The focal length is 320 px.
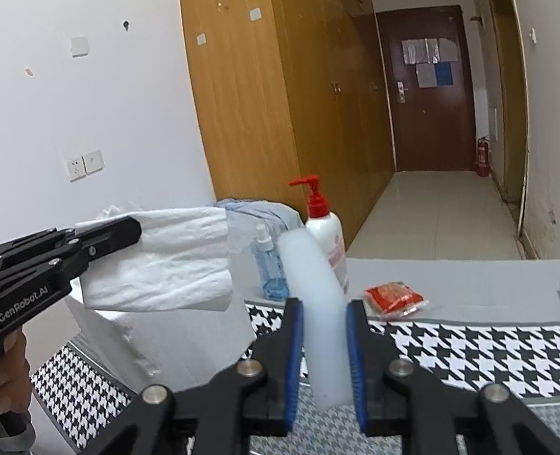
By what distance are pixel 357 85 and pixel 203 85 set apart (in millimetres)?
1379

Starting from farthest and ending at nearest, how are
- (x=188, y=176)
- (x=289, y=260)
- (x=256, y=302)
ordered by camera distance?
(x=188, y=176)
(x=256, y=302)
(x=289, y=260)

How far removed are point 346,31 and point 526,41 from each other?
140.3 cm

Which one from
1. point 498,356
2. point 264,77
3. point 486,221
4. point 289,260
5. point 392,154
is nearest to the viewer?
point 289,260

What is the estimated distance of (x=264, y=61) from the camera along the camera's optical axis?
1352mm

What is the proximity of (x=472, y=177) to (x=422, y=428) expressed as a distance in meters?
3.64

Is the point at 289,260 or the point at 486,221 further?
the point at 486,221

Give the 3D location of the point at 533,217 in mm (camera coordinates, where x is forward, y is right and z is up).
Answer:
(1417, 1494, 64)

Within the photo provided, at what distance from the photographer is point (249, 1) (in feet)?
4.07

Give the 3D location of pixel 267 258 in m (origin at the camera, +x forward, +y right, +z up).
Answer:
(0.481, -0.019, -0.048)

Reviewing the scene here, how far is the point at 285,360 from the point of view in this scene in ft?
0.28

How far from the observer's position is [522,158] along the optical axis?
1.98 m

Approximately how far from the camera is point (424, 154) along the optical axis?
3426 mm

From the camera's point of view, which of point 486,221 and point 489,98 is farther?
point 489,98

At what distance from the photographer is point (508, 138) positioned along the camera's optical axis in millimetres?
2014

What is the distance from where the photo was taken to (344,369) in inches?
4.13

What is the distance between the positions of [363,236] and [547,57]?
1764 millimetres

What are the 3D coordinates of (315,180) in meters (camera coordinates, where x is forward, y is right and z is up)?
(0.385, 0.044, 0.059)

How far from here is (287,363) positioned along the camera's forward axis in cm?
8.5

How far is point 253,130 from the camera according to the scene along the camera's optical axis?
5.065ft

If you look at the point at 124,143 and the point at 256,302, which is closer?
the point at 256,302

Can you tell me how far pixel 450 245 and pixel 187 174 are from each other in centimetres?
171.6

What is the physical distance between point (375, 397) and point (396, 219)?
2.56 metres
